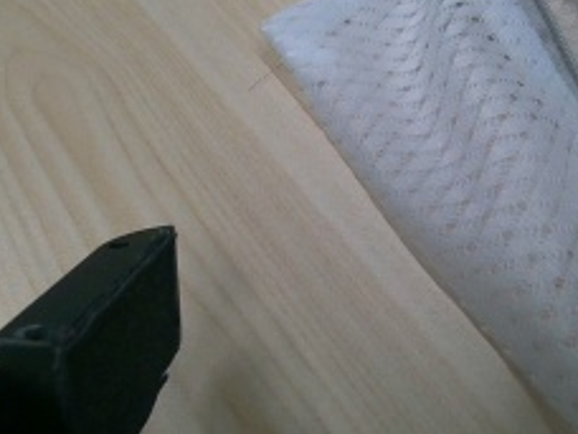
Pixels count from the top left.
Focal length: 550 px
### Give the depth of the point at (310, 374) relative to the camera. Tell me briefly.
Around 11.0 cm.

### Would you say the point at (77, 130) is behind the point at (477, 217), depth-wise, from the camera's view? (Y/N)
Y

### How far is the point at (77, 130) away from the point at (323, 79)? Tell me briefly.
Estimated: 6.4 cm.

### How far apart are the point at (160, 133) and the point at (477, 217) in real space, point to point? Tell me briefly.
Roughly 8.0 cm in a straight line.

### From the camera, how far is the point at (257, 173)? Answer in a sentence.
I'd estimate 13.5 cm.

### From this vantage point, how far off is the point at (323, 79)? Tell me briefly.
Roughly 14.2 cm from the viewpoint.

### What's the spatial distance between the point at (310, 374) and the point at (229, 64)? Tell me briefly.
approx 8.7 cm

